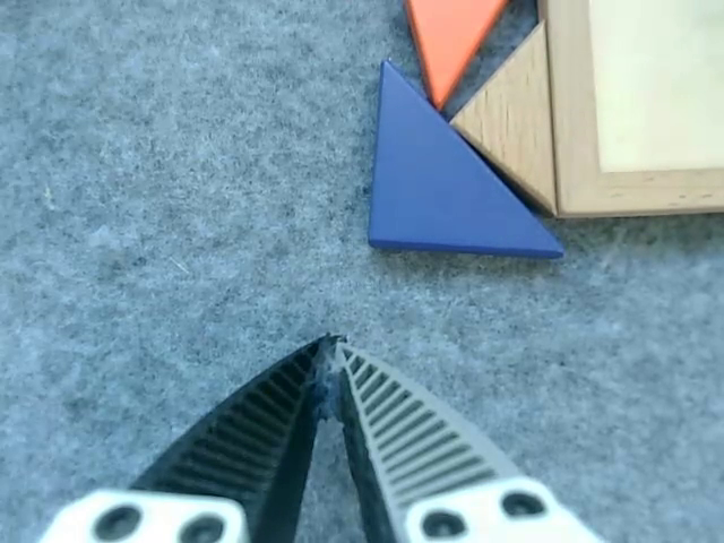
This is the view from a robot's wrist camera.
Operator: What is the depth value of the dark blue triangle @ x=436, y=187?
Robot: Looks like 11.9 centimetres.
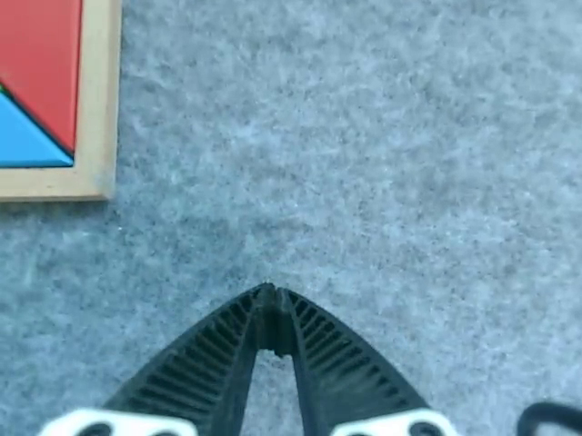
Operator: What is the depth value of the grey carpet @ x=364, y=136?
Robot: Looks like 13.8 centimetres.
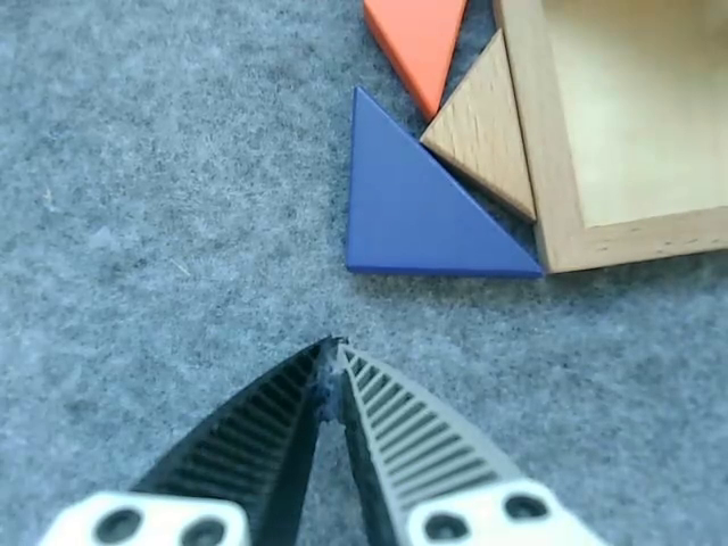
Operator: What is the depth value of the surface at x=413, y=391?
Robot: Looks like 10.1 centimetres.
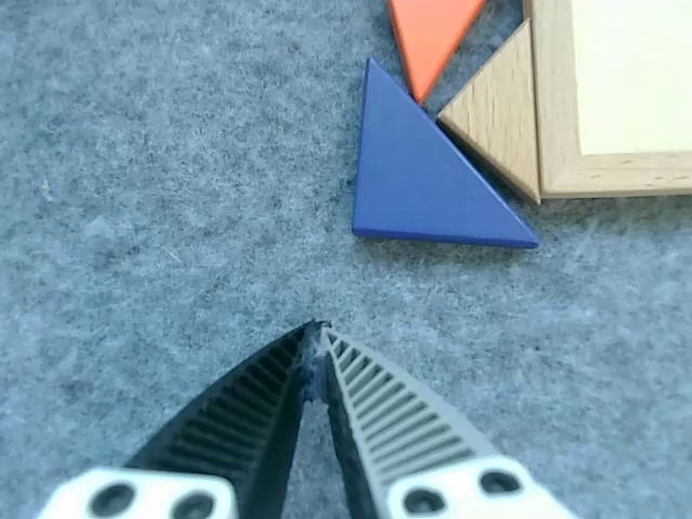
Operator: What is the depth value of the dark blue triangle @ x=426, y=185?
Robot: Looks like 11.9 centimetres.
